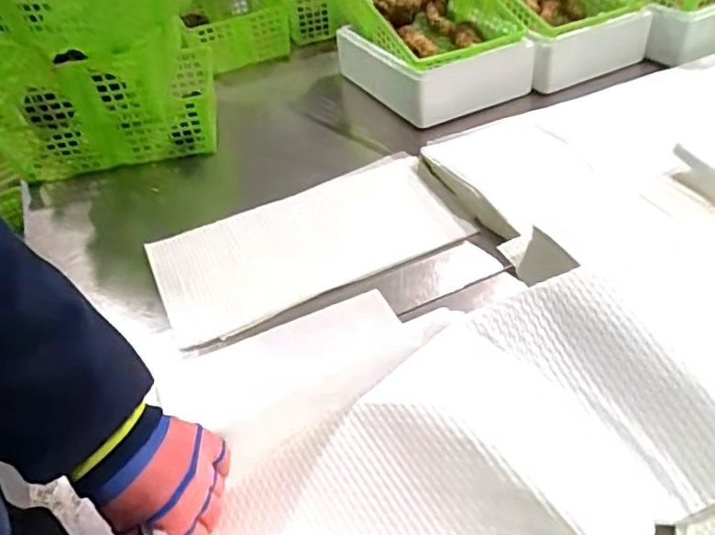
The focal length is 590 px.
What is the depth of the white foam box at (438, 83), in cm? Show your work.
Endpoints: (341, 74), (531, 86)
True span ≈ 33.3 cm
Span in the image = √((531 − 341)² + (86 − 74)²) = 190 px
Depth = focal length × true span / span in the image = 590 × 33.3 / 190 = 103.4 cm
